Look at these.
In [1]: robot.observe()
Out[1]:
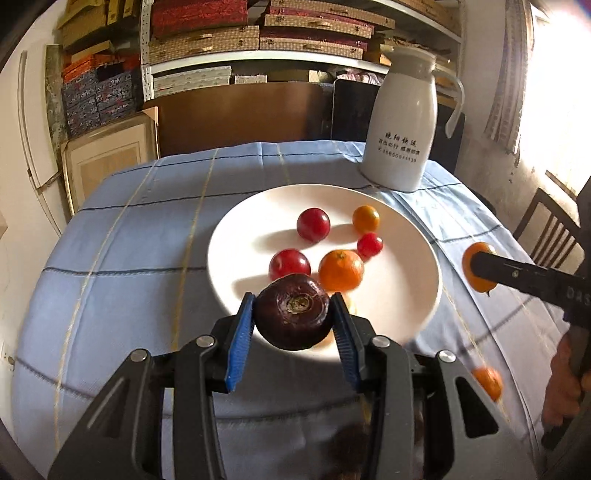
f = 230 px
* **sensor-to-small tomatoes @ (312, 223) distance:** 10 inches.
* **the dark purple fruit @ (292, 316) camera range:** 4 inches.
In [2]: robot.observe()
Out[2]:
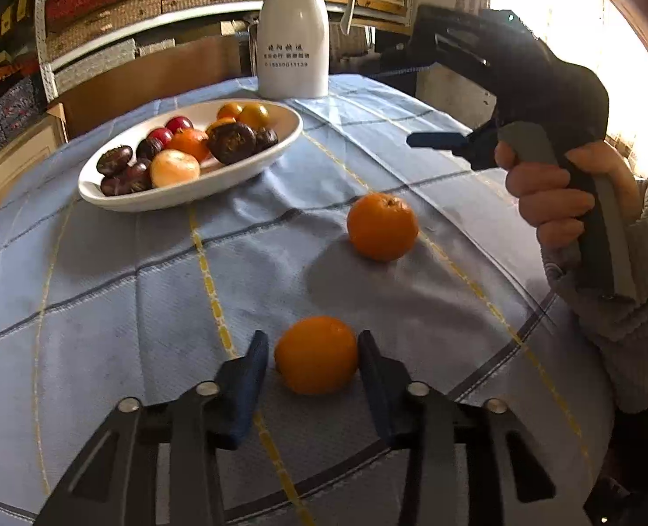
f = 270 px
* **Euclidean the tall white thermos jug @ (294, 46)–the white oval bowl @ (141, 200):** 15 inches.
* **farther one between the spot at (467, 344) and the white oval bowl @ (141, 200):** The white oval bowl @ (141, 200).
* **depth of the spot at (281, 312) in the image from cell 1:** 4 inches.
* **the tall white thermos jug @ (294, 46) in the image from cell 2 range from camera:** 14 inches.
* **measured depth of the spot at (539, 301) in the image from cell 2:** 6 inches.
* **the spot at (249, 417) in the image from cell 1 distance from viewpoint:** 5 inches.
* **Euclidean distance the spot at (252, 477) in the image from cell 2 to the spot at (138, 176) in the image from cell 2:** 9 inches.
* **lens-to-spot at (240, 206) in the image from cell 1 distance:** 11 inches.
